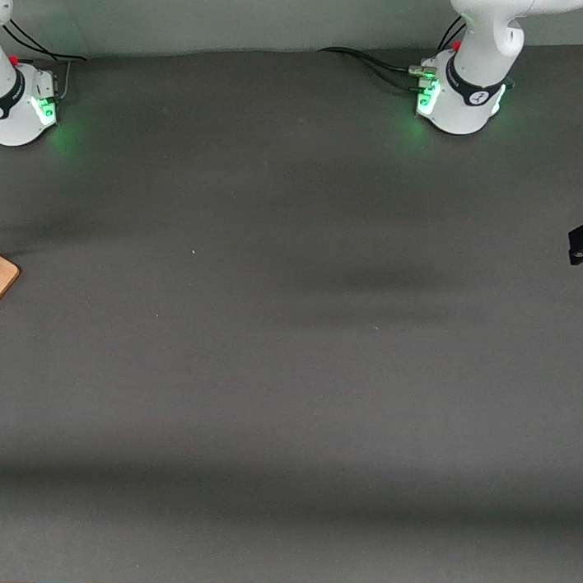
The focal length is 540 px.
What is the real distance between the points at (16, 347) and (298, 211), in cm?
65.7
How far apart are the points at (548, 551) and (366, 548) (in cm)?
31.1
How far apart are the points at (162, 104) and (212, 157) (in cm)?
19.1
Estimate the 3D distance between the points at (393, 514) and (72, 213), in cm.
89.0
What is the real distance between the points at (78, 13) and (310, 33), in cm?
55.5
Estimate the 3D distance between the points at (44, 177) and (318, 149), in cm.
63.2
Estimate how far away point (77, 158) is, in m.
1.245
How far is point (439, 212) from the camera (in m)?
1.157
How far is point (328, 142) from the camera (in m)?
1.232
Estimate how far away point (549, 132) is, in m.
1.215
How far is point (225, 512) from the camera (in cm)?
96.9
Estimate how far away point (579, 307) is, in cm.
106.9
